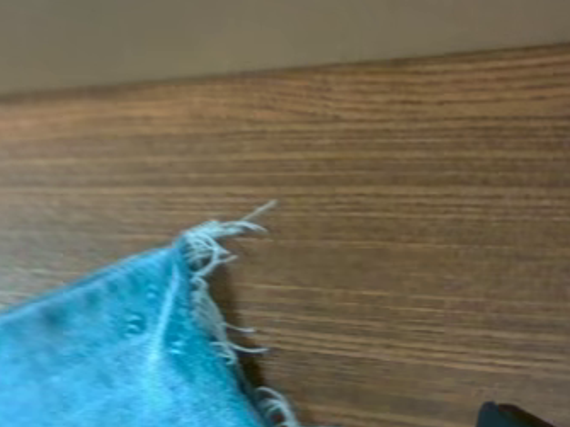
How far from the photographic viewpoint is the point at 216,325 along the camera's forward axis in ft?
0.567

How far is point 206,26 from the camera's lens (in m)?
0.170

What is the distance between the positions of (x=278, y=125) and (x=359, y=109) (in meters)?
0.028

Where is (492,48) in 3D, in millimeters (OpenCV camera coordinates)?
(67, -54, 189)

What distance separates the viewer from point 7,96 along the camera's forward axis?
0.204 meters

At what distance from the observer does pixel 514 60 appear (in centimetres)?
19.1

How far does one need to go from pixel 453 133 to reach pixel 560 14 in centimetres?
4.4

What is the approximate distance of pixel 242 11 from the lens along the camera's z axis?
16.4cm

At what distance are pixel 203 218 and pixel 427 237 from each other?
0.072 meters

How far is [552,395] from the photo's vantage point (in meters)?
0.159

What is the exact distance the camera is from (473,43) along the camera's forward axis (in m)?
0.185

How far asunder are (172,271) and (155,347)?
0.99 inches

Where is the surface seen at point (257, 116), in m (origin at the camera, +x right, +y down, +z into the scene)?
(-0.010, -0.034, 0.196)

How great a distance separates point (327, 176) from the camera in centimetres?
18.6

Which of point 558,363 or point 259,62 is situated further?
point 259,62

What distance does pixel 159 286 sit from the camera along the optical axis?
0.177 metres

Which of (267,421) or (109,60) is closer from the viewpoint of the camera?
(267,421)

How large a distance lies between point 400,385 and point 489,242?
0.051m

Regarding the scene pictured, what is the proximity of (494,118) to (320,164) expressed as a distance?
5.7cm

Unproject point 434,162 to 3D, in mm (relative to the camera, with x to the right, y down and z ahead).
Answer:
(47, -16, 184)

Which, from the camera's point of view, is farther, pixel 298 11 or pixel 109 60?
pixel 109 60
